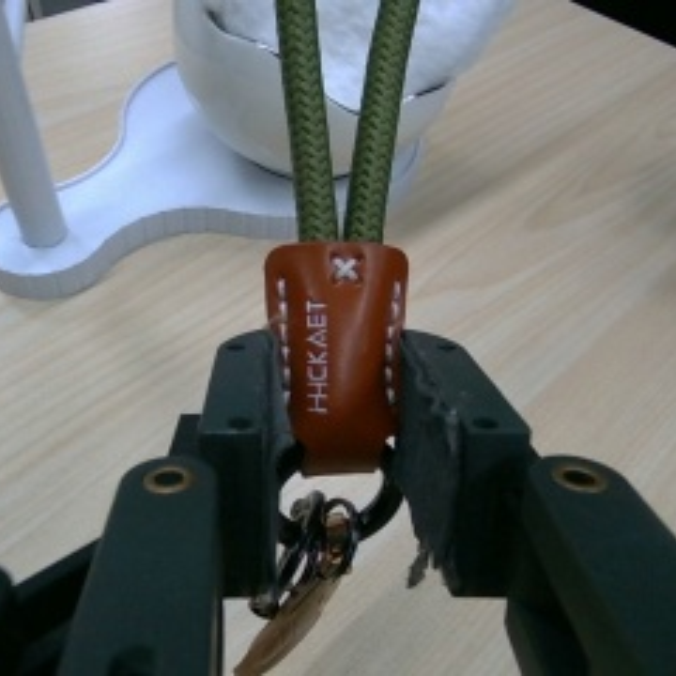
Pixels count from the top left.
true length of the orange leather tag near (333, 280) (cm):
3
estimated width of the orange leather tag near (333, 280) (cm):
2
